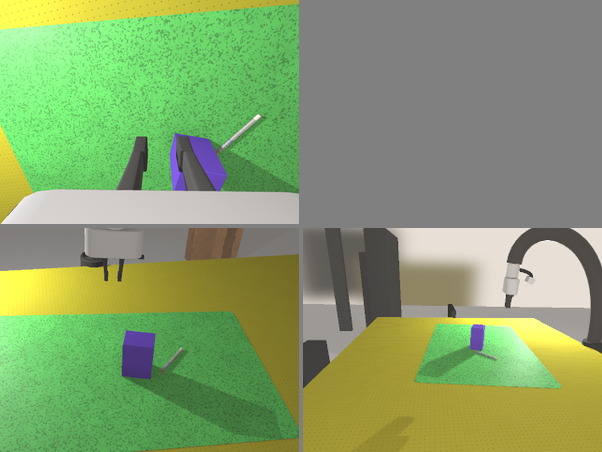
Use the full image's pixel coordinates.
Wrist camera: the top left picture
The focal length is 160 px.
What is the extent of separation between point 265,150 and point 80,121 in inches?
14.09

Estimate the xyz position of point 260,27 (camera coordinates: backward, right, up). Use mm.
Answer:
(-229, 158, 120)

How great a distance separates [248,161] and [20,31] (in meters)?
0.46

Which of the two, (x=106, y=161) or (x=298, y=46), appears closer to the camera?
(x=298, y=46)

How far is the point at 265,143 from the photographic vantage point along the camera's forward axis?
30.3cm

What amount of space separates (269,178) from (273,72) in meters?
0.23

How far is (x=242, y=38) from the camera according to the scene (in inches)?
9.30

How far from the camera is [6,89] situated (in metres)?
0.29

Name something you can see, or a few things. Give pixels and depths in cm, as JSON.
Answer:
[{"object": "box", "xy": [205, 159], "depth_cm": 24.5}, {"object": "pencil", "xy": [239, 133], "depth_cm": 29.1}]

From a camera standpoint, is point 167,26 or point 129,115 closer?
point 167,26

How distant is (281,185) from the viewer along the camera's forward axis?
13.44 inches

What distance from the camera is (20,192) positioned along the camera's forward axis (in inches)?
15.79

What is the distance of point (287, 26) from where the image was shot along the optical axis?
0.23 meters

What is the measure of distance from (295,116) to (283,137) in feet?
0.14

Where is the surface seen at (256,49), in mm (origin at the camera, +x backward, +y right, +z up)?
(-241, 160, 93)

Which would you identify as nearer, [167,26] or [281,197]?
[281,197]

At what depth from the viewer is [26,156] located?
13.85 inches

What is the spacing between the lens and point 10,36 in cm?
25.4
